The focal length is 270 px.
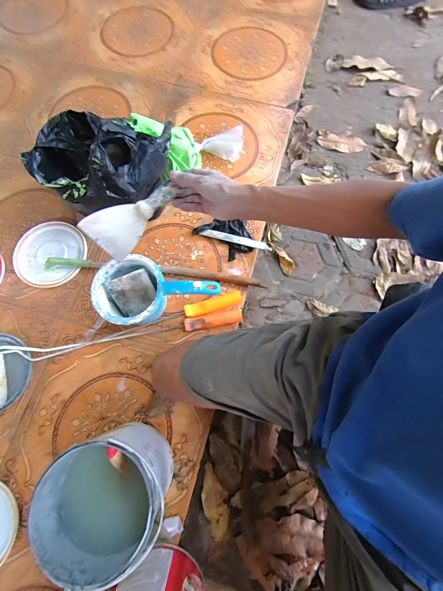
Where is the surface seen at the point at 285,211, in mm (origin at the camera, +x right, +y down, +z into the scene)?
(96, -125, 400)

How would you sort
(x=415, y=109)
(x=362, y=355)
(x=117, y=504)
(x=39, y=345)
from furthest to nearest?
1. (x=415, y=109)
2. (x=39, y=345)
3. (x=117, y=504)
4. (x=362, y=355)

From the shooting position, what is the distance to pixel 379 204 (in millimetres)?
350

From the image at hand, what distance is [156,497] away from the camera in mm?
393

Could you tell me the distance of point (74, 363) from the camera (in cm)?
62.0

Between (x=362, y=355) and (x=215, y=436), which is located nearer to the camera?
(x=362, y=355)

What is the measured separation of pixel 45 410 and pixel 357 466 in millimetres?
622

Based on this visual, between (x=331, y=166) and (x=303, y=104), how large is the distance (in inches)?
9.81

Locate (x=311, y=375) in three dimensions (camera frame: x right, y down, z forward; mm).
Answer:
(130, 116, 387)

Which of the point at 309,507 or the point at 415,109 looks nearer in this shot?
the point at 309,507

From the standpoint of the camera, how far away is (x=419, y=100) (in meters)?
0.870

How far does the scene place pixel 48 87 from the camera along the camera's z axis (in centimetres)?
86.9

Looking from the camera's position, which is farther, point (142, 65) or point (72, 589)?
point (142, 65)

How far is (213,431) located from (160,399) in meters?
0.136

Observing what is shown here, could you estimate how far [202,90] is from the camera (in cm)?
85.6

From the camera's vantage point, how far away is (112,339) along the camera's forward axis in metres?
0.621

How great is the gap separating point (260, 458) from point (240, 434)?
0.064 metres

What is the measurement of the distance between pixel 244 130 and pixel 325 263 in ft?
1.511

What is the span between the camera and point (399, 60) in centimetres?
91.5

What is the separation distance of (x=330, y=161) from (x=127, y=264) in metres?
0.669

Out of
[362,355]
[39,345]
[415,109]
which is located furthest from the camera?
[415,109]

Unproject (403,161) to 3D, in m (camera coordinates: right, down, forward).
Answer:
(0.539, -0.395, 0.791)

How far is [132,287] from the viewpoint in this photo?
0.585m
